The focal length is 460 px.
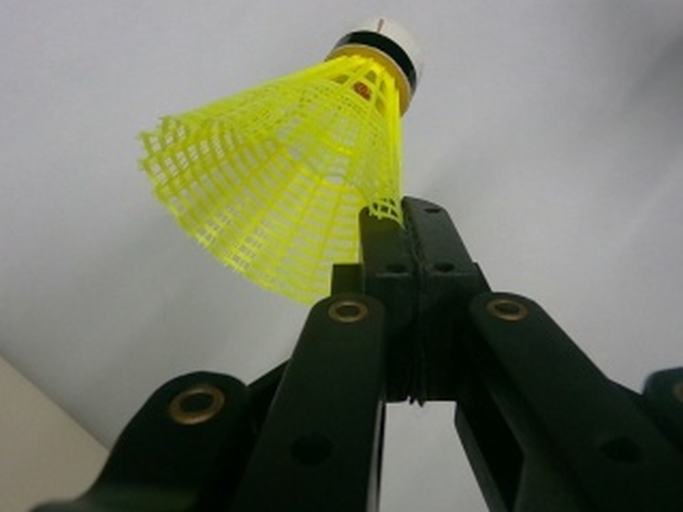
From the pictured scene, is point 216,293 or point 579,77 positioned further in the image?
point 579,77

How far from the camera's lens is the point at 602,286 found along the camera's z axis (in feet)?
0.75

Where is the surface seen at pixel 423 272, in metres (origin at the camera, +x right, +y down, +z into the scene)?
(0.016, 0.003, 0.087)

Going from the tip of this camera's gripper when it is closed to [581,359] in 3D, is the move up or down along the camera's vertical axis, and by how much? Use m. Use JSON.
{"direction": "down", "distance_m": 0.019}

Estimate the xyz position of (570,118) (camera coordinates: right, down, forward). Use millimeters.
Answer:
(125, -75, 244)

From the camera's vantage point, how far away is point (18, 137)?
0.23 metres

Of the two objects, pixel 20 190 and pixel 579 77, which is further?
pixel 579 77

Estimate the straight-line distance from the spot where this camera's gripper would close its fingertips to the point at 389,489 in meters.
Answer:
0.15

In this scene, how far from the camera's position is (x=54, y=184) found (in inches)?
8.74

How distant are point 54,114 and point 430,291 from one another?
0.731 ft

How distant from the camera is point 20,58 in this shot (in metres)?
0.23

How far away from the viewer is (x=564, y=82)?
247 millimetres

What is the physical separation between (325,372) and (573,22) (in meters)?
0.28

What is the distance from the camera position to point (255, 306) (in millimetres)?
217

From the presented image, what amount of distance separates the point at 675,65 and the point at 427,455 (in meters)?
0.26

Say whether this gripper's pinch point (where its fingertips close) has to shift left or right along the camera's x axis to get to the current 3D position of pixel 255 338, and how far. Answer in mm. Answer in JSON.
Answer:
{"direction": "left", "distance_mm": 50}

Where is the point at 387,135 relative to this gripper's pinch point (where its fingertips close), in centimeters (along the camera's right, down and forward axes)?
(0.1, -2.6, 1.0)

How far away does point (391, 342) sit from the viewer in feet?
0.29

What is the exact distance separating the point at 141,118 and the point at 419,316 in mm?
198

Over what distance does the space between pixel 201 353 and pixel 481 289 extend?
0.520 ft

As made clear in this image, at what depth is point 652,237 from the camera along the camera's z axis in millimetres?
234

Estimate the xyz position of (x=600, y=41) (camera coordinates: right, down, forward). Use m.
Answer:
(0.147, -0.122, 0.253)

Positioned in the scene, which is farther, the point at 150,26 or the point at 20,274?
the point at 150,26

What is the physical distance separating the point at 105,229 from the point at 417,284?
18.2 centimetres

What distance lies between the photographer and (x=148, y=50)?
23.7cm
